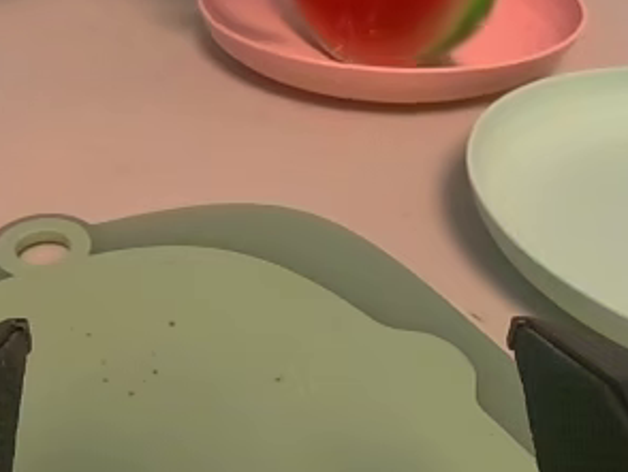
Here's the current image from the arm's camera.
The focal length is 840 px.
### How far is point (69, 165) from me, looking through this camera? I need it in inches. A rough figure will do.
Its depth is about 13 in.

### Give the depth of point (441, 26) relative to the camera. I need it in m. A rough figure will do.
0.40 m, roughly.

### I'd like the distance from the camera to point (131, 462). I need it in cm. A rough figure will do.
Point (131, 462) sits about 20 cm away.

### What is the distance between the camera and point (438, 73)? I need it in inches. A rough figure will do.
About 14 in from the camera.

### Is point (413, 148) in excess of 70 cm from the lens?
No

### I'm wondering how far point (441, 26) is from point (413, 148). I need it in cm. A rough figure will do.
About 7 cm.

